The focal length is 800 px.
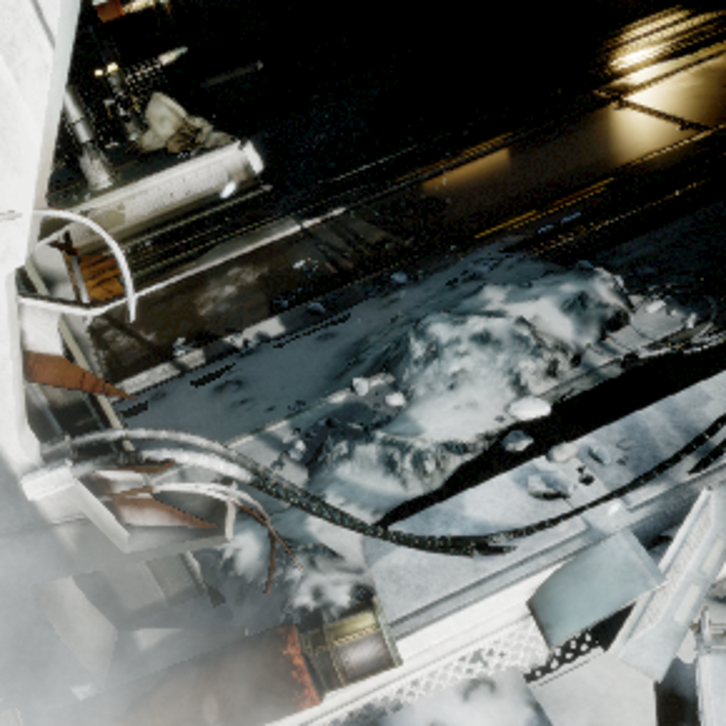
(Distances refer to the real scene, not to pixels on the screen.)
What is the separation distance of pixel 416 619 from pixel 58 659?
1522 mm

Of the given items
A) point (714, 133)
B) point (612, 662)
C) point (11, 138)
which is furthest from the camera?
point (714, 133)

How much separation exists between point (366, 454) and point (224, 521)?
1.36 metres

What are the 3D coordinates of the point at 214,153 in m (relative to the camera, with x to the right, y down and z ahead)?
(-1.76, -2.42, 9.34)

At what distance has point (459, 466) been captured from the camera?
162 inches

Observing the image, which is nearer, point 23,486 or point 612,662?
point 23,486

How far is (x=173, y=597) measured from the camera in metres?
3.77

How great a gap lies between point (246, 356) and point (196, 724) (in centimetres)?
349

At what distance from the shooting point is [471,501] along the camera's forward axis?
154 inches

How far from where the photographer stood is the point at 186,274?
25.7 ft

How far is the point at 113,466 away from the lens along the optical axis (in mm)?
2649

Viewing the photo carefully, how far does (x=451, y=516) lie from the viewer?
3.86m

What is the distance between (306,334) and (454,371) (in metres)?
2.07

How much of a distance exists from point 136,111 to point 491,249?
15.8ft

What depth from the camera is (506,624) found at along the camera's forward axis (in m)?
3.43

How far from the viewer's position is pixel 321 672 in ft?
10.5

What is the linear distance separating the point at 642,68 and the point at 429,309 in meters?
5.15

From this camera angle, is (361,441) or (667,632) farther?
(361,441)

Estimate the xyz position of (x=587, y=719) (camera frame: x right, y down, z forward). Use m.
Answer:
(0.89, 1.43, 3.22)

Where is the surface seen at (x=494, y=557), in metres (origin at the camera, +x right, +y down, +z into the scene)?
(0.58, 0.88, 3.61)

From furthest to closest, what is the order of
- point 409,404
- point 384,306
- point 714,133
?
point 714,133 → point 384,306 → point 409,404

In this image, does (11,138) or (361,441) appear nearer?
(11,138)

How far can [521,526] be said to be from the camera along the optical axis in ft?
12.2
